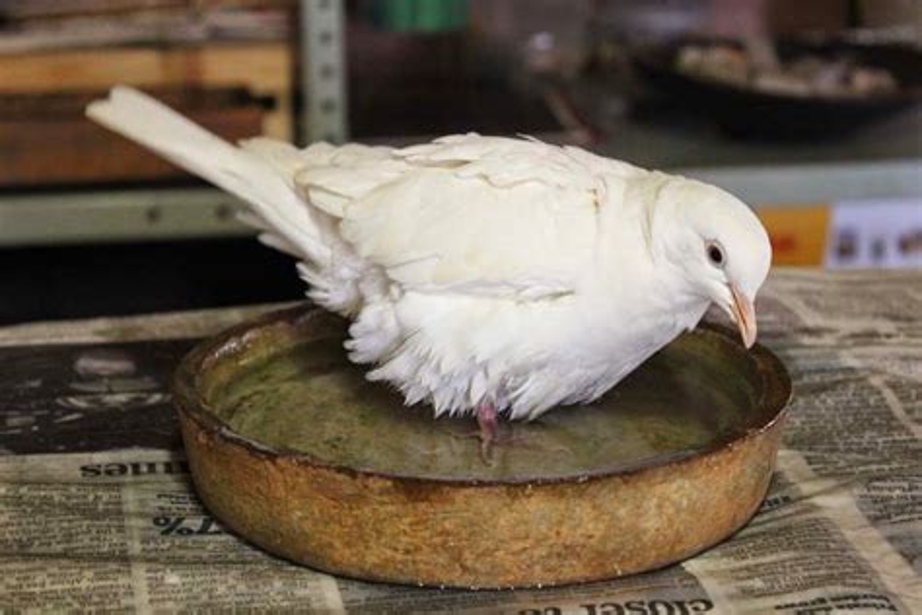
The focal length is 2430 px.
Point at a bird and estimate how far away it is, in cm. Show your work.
Pixel: (483, 255)
Opposite edges: (86, 109), (751, 314)
Apparent size = sqrt((751 - 86)**2 + (314 - 109)**2) = 696 px
Real size ~ 28.9 cm
Depth = focal length * real size / apparent size = 2430 * 28.9 / 696 = 100.9 cm
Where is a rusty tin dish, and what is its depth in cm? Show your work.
Pixel: (438, 483)
Opposite edges: (187, 448), (771, 471)
Apparent size = sqrt((771 - 187)**2 + (471 - 448)**2) = 584 px
Real size ~ 23.4 cm
Depth = focal length * real size / apparent size = 2430 * 23.4 / 584 = 97.4 cm
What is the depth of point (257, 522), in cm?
97.8
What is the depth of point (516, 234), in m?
1.00
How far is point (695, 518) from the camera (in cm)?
96.9
